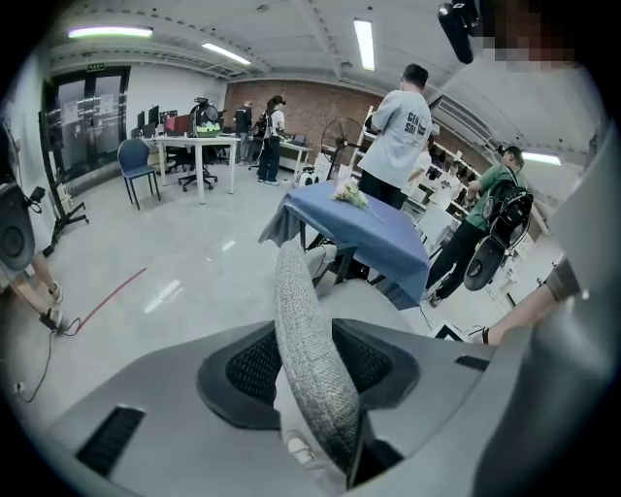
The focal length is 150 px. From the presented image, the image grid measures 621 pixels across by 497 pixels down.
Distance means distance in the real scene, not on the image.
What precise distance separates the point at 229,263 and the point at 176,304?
466mm

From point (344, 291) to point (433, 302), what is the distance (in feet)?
4.69

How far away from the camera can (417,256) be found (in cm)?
45.1

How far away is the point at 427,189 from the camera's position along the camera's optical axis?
2.48m

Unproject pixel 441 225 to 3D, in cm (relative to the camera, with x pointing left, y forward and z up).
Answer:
(-142.6, 123.1, 25.7)

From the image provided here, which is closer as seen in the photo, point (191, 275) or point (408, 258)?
point (408, 258)

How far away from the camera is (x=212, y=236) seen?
119.3 cm

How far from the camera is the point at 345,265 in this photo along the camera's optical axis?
1.674 ft

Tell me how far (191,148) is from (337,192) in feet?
7.95

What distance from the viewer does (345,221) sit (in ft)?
1.67

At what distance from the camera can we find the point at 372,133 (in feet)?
7.66

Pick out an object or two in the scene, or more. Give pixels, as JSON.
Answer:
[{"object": "brick wall", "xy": [291, 96]}, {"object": "white shirt", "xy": [404, 136]}, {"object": "blue chair", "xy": [140, 161]}]

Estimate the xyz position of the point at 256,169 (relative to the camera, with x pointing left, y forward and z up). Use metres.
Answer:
(1.261, 3.290, 2.013)

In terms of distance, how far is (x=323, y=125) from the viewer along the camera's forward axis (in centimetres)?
300.8

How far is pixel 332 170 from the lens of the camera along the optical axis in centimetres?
237.1

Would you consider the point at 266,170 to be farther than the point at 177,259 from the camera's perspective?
Yes

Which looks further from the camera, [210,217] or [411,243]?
[210,217]

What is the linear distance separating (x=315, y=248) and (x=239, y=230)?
4.005ft
